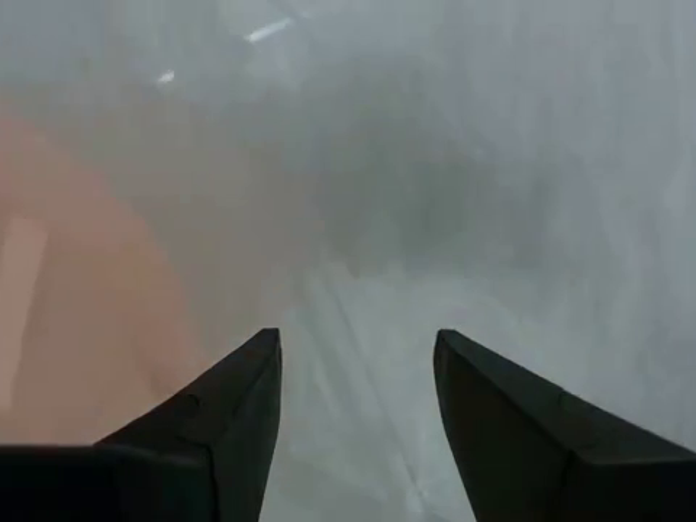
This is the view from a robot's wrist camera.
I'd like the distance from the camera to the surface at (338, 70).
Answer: 127 millimeters.
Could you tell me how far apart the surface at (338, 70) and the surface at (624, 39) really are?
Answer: 72 millimeters.
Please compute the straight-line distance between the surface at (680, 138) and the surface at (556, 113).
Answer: 33 millimeters.
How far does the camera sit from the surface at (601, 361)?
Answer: 151 millimeters.
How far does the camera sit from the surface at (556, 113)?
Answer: 129 millimeters.
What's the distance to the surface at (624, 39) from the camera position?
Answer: 122 millimeters.
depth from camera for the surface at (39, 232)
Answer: 146 millimeters.
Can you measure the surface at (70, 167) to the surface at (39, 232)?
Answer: 26 millimeters.
